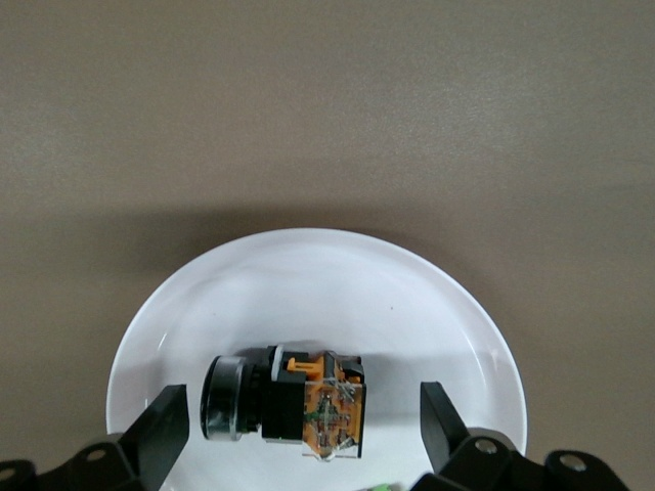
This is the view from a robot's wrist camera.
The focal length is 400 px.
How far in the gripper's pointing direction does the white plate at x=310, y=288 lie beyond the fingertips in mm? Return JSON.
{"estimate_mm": 20}
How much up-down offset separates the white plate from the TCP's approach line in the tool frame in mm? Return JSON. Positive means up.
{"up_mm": 39}
